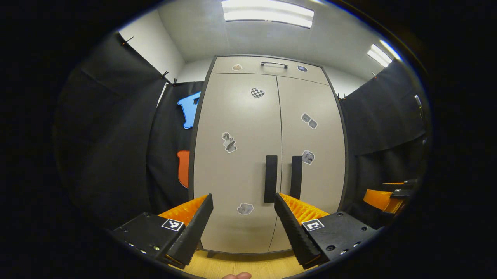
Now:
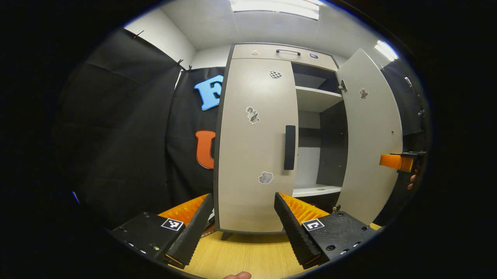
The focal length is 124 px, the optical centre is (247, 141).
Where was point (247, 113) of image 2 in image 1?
[222, 140]
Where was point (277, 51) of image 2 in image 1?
[262, 64]
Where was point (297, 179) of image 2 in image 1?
hidden
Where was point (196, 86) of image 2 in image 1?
[180, 102]
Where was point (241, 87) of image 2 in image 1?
[218, 108]
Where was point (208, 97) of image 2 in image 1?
[190, 115]
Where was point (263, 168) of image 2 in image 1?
[242, 199]
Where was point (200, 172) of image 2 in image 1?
[182, 192]
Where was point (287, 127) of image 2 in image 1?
[268, 157]
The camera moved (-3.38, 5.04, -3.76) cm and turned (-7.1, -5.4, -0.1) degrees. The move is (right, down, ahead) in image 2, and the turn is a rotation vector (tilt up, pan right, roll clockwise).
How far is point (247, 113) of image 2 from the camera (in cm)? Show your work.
Match in image 1: (222, 140)
Lens distortion: small
With the camera's turn undone = (222, 140) rotated by (7.1, 5.4, 0.1) degrees = (234, 125)
Parallax in x = 234 - 247 = -13 px
Pixels from centre = 234 - 247 = -13 px
Depth = (focal length · move right - pixels from centre · move ahead) / parallax = (124 · (-3.38) - (-13) · (-3.76)) / (-13) = (-419.12 - 48.88) / (-13) = -468 / (-13) = 36.0 cm
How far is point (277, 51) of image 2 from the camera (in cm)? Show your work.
Match in image 1: (262, 64)
Lens distortion: too large to triangulate
Depth ≈ 38.7 cm
